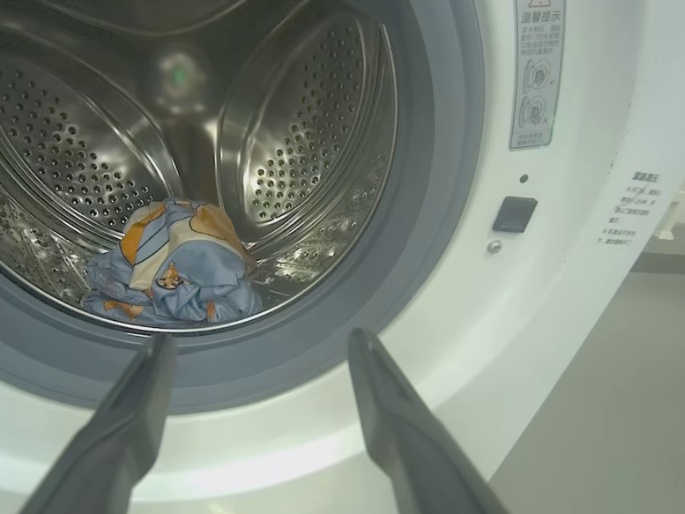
The point at 68,53 or the point at 275,122: which one is farther away from the camera? Tell me briefly.
The point at 275,122 is further.

Is the point at 7,160 more in the foreground than the point at 628,360?
Yes.

Which is more close to camera, the point at 181,187 or the point at 493,27? Tell me briefly.
The point at 493,27 is the nearer one.

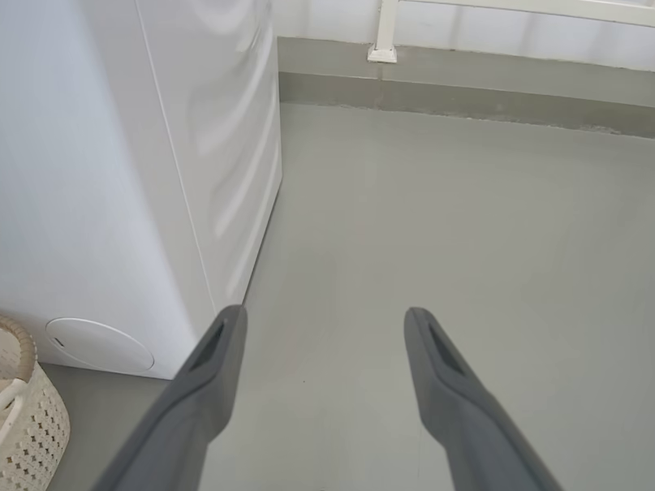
The point at 53,187 or the point at 503,148: which one is farther away from the camera? Tell me briefly.
The point at 503,148 is further.

Is the point at 407,114 more in the foreground than the point at 640,339?
No.

Which is more close to camera, the point at 429,285 or the point at 75,209? Tell me briefly.
The point at 75,209 is the nearer one.

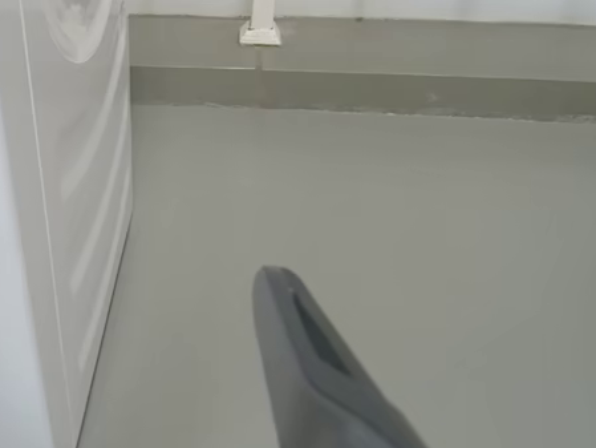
The point at 582,79 or the point at 434,263: which one is farther away from the camera? Tell me briefly.
The point at 582,79 is further.

Is the point at 494,60 more in the foreground than the point at 88,322?
No.

Which is more close to camera, the point at 197,4 or the point at 138,286? Tell me briefly.
The point at 138,286 is the nearer one.

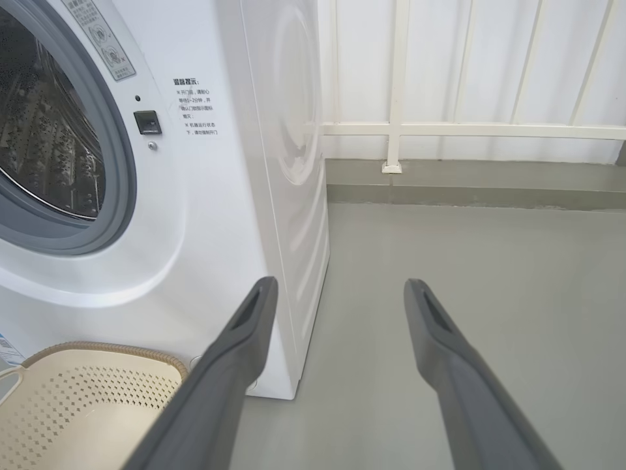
The point at 41,110 or the point at 430,165: which one is farther away from the camera? Tell me briefly.
The point at 430,165 is further.

Is the point at 580,60 more in the foreground than the point at 230,24?
No.

Which is more close to camera, the point at 161,328 or the point at 29,335? Tell me briefly.
The point at 161,328 is the nearer one.

